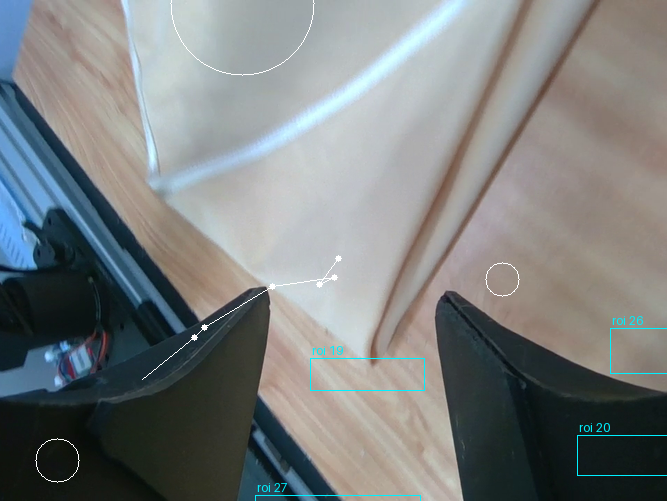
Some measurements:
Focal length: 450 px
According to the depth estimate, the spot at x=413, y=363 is 9.9 in from the camera.
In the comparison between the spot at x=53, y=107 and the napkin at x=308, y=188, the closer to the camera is the napkin at x=308, y=188.
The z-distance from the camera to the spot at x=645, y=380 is 7.5 in.
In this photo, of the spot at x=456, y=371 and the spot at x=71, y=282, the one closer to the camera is the spot at x=456, y=371.
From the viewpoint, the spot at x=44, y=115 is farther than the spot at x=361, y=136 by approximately 7.5 in.
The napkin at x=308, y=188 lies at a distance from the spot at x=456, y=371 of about 7.4 in.
